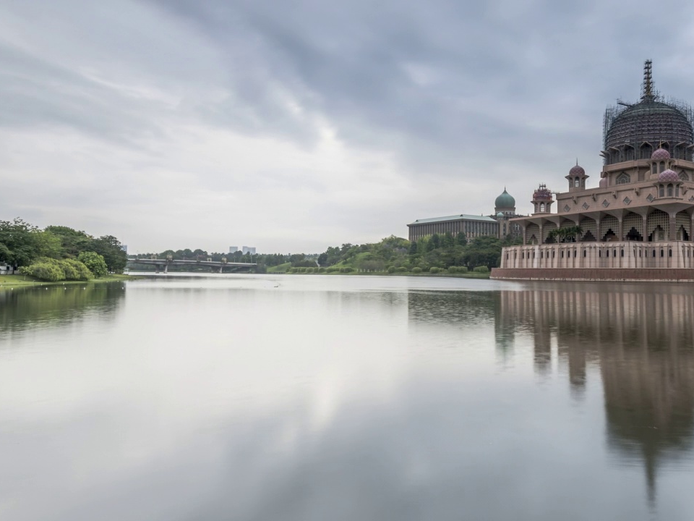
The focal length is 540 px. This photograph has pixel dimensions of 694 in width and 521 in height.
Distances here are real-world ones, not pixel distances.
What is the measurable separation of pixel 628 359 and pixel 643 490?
8.92 m

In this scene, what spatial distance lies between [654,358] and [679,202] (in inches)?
2837

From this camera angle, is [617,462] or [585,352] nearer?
[617,462]

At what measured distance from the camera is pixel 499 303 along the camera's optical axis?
3458 centimetres

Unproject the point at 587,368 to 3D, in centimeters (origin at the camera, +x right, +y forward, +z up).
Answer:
(573, 1300, -258)

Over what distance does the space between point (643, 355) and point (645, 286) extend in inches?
2019

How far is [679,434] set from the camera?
8.06 m

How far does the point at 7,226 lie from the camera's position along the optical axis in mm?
74252

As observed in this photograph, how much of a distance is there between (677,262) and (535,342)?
7166 centimetres

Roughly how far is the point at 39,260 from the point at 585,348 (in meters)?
78.3

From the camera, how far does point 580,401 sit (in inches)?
392

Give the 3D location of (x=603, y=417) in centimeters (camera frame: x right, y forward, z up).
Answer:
(422, 896, -258)

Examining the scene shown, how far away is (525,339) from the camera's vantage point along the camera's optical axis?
59.1 ft

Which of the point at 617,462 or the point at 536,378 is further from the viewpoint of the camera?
the point at 536,378

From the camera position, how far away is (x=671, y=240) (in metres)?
78.3

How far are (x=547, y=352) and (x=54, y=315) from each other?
73.7 ft

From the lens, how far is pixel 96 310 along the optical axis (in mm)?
29669

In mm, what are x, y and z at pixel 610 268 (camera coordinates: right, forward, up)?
(38931, 80629, -1134)

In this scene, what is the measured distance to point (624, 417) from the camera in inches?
351

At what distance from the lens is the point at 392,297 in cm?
4251

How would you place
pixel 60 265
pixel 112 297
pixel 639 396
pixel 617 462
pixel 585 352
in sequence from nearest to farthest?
pixel 617 462 < pixel 639 396 < pixel 585 352 < pixel 112 297 < pixel 60 265

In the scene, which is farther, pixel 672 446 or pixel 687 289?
pixel 687 289

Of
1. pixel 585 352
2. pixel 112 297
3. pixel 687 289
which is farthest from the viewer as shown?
pixel 687 289
